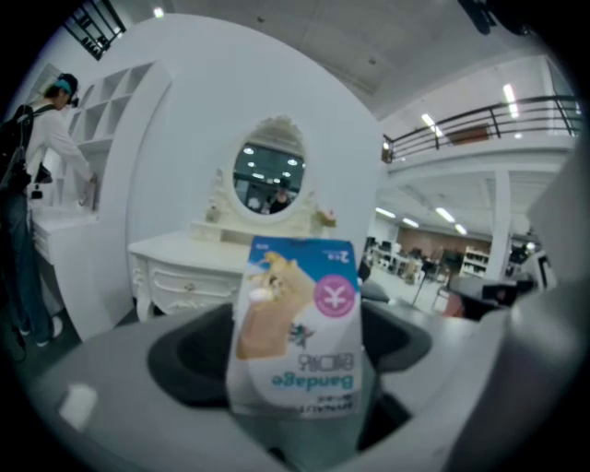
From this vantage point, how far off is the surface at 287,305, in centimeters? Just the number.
9.0
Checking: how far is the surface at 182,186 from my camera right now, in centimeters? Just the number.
67.8
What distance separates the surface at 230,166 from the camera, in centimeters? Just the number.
72.4
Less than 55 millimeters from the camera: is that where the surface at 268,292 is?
No.
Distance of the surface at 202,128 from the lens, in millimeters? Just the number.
640
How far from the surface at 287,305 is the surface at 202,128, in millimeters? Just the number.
1088
